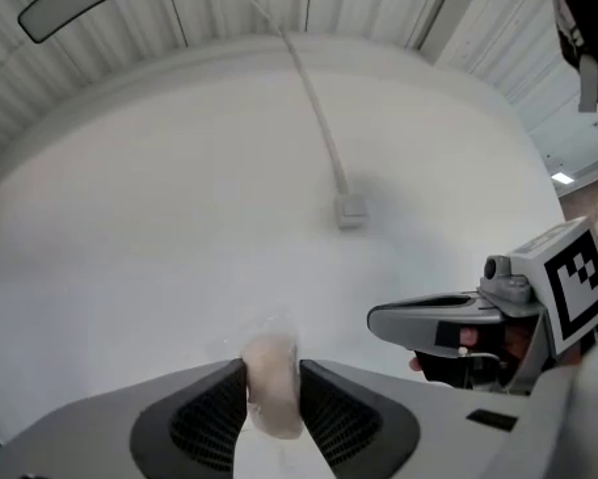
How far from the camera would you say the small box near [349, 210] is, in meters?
0.537
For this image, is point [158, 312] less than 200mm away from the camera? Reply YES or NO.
NO
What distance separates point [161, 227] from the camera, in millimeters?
516
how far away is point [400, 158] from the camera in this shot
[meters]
0.675
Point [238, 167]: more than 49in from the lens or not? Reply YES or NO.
NO
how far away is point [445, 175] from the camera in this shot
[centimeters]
68.8
